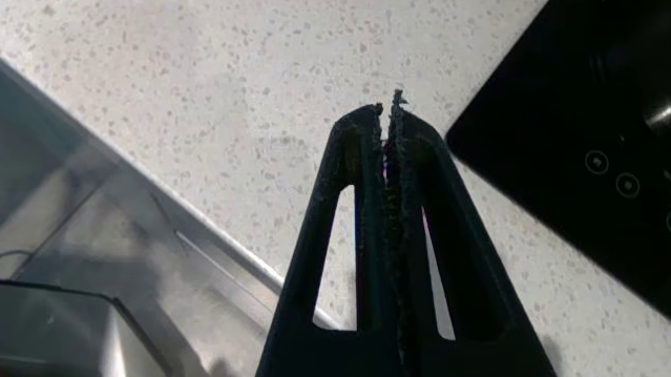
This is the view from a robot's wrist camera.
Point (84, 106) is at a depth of 32.3 cm.
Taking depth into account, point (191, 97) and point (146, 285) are 85.1 cm apart.
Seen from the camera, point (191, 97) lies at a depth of 33.0 cm.
